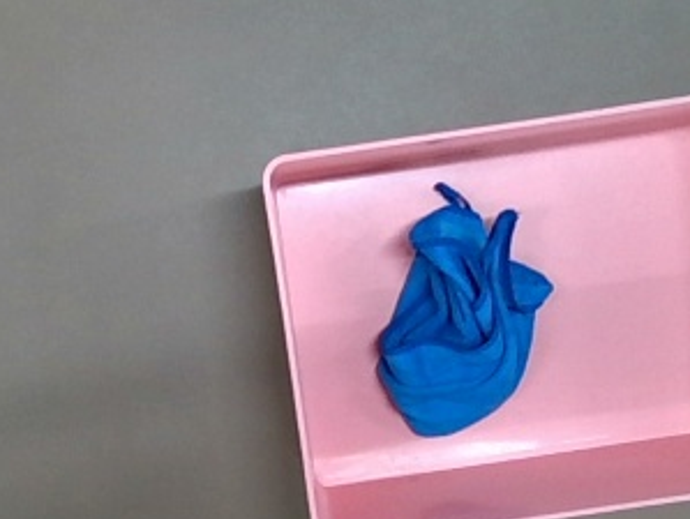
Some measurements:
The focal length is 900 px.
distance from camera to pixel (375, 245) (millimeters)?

622 mm

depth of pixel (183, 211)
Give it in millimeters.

605 mm

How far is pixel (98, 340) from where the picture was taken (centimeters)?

60.1 cm

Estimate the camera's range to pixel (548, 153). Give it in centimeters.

63.2 cm

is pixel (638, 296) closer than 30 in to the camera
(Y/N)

Y

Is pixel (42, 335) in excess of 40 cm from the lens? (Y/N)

Y

